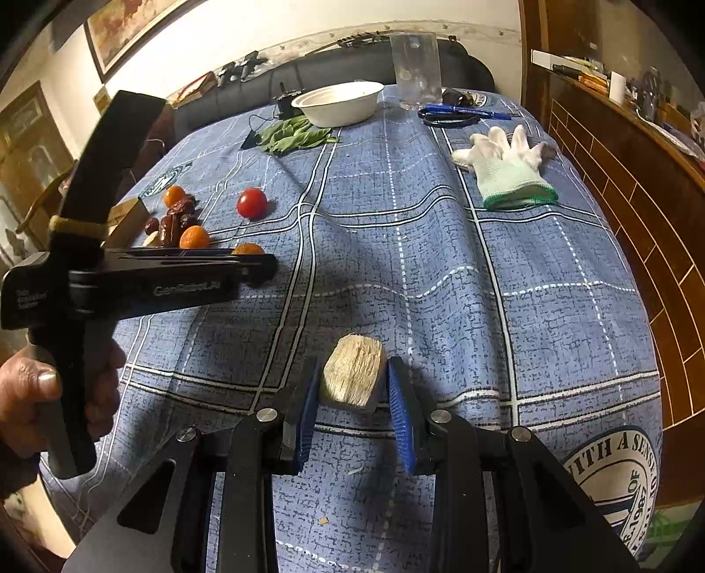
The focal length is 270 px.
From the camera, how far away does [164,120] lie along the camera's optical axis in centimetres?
121.4

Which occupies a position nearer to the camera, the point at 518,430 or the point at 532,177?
the point at 518,430

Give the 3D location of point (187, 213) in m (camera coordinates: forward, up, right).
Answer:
(0.272, 0.097, -0.193)

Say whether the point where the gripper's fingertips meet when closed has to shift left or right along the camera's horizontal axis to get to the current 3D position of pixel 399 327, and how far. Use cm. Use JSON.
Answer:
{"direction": "right", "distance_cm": 2.5}

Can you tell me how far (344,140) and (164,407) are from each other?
13.95 inches

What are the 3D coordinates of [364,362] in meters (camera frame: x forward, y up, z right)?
(0.105, -0.027, 0.006)

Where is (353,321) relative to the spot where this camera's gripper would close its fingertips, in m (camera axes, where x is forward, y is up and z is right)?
(0.029, 0.020, 0.001)

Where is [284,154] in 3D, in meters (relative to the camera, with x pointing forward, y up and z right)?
(0.328, 0.190, -0.089)

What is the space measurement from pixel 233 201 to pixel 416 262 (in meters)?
0.22

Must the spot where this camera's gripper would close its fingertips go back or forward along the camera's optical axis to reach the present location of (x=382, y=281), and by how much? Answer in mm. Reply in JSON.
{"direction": "forward", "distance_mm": 35}

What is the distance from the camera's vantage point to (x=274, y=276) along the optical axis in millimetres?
195

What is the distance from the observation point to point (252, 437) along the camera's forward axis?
0.217 feet

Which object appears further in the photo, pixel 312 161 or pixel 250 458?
pixel 312 161

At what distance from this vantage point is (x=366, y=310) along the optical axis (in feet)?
0.50

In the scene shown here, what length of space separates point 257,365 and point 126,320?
17.7cm

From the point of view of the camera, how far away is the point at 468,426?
7.0cm

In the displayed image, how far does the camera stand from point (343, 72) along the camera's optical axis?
0.92 meters

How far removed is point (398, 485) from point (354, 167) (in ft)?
0.90

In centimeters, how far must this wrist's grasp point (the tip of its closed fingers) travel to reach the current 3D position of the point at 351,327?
3.3

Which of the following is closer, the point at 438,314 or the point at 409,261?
the point at 438,314

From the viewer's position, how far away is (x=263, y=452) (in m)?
0.06

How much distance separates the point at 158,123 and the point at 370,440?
6.757 feet

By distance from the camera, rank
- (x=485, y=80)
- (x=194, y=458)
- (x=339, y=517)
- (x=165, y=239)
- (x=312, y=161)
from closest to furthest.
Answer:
(x=194, y=458) → (x=339, y=517) → (x=165, y=239) → (x=312, y=161) → (x=485, y=80)

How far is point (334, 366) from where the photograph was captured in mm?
106

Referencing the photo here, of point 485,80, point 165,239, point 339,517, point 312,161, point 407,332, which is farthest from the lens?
point 485,80

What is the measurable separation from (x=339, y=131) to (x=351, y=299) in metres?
0.30

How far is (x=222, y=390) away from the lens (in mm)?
146
